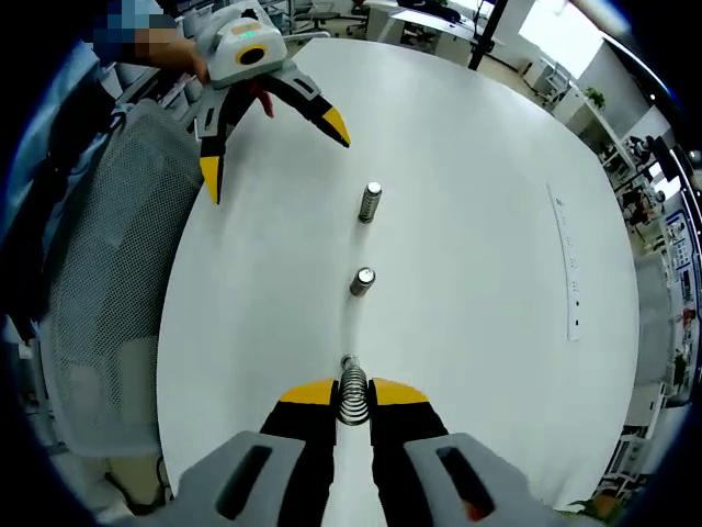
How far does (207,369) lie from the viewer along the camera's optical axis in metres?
0.191

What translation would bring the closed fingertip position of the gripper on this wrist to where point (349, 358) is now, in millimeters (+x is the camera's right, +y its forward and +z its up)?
(-9, 81, -19)

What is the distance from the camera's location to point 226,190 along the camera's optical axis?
0.244m

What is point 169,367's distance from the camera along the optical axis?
184 millimetres

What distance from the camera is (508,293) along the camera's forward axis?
245mm

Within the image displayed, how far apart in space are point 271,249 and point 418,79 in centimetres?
46.7

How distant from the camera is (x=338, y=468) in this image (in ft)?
0.583

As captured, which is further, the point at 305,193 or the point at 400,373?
the point at 305,193

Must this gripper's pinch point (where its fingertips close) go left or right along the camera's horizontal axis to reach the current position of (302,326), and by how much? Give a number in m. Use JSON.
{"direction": "left", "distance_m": 0.055}

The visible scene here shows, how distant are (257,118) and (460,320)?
0.402 m

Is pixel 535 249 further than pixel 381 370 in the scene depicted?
Yes

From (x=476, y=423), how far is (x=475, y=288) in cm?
16.4

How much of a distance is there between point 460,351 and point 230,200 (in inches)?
12.43

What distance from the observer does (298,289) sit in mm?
223

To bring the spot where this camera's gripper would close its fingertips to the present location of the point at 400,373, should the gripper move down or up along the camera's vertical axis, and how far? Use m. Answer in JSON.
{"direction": "down", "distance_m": 0.040}

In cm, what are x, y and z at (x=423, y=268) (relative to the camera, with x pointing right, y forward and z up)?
(7.4, 24.2, 0.4)

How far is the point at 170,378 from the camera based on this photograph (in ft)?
0.592

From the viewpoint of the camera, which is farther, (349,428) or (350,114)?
(350,114)

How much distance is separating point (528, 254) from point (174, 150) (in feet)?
1.667

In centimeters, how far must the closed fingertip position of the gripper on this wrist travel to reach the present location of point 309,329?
10.1

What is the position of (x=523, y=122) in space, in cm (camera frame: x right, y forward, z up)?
(42.7, 37.4, 37.8)

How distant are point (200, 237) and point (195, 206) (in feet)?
0.157

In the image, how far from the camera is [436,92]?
0.346m

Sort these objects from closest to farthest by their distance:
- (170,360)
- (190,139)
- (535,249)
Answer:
1. (170,360)
2. (190,139)
3. (535,249)

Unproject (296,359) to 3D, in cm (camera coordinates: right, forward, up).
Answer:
(-5.6, 20.6, -8.4)

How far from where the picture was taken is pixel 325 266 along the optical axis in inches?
9.13

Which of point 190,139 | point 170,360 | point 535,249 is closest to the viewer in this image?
point 170,360
